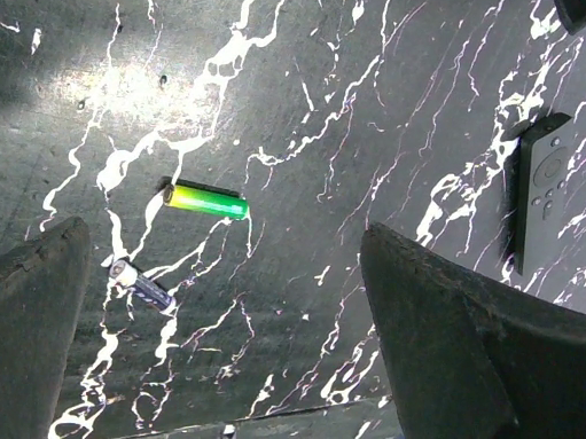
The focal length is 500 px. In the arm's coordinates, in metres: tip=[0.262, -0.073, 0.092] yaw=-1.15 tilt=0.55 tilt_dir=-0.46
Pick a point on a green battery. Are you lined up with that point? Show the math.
Green battery: at (192, 198)
Where the gripper would land: (146, 124)
Error right in the image ≈ 0.015 m
Error up in the image ≈ -0.036 m
Image right, in the arm's axes = (cos(yaw), sin(yaw)) = (cos(-1.15), sin(-1.15)) = (0.408, -0.913)
Image up, in the arm's axes = (-sin(yaw), cos(yaw)) = (0.913, 0.408)
Move = error right × image right + error up × image up = 0.015 × (0.408, -0.913) + (-0.036) × (0.913, 0.408) = (-0.027, -0.028) m
Goal = tip + move = (0.262, -0.073) + (-0.027, -0.028) = (0.235, -0.101) m
Distance to move = √((-0.027)² + (-0.028)²) = 0.039 m
Lined up (within 0.02 m)? 0.039 ≥ 0.02, so no
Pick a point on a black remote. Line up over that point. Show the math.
Black remote: at (546, 140)
Where the gripper would land: (146, 124)
Error right in the image ≈ 0.260 m
Error up in the image ≈ -0.057 m
Image right, in the arm's axes = (cos(yaw), sin(yaw)) = (cos(-1.15), sin(-1.15)) = (0.408, -0.913)
Image up, in the arm's axes = (-sin(yaw), cos(yaw)) = (0.913, 0.408)
Move = error right × image right + error up × image up = 0.260 × (0.408, -0.913) + (-0.057) × (0.913, 0.408) = (0.054, -0.261) m
Goal = tip + move = (0.262, -0.073) + (0.054, -0.261) = (0.316, -0.334) m
Distance to move = √(0.054² + (-0.261)²) = 0.267 m
Lined up before moving (within 0.02 m)? 0.267 ≥ 0.02, so no
